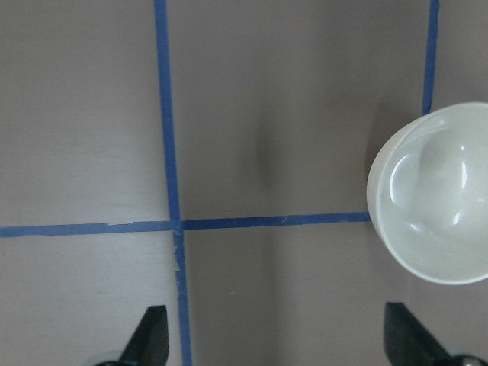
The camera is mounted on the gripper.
Input: Please report the distance between the fingertips and the bowl located at (428, 188). Report lengths in m.
Output: about 0.260 m
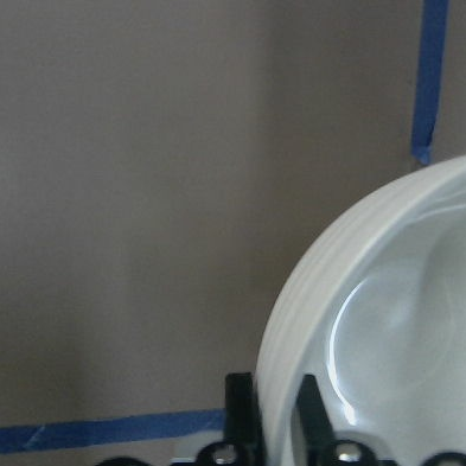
Input: Please report the distance between the fingertips and the shallow white plate located at (444, 312). Report lengths in m.
Output: about 0.088 m
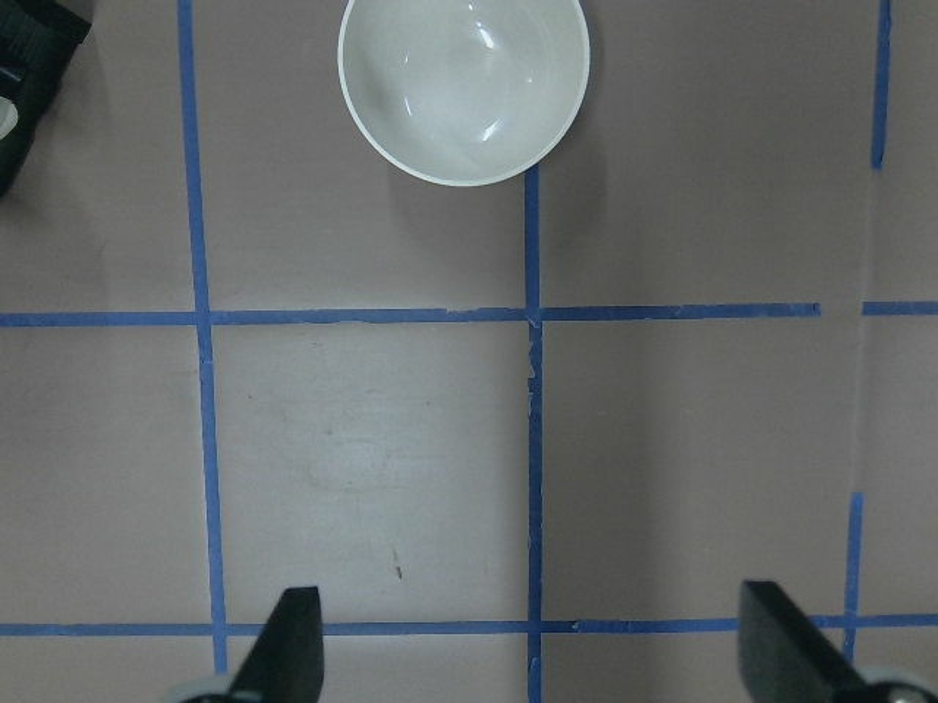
Input: Please report the distance between the fingertips and the bowl located at (463, 88). Report lengths in m.
Output: about 0.397 m
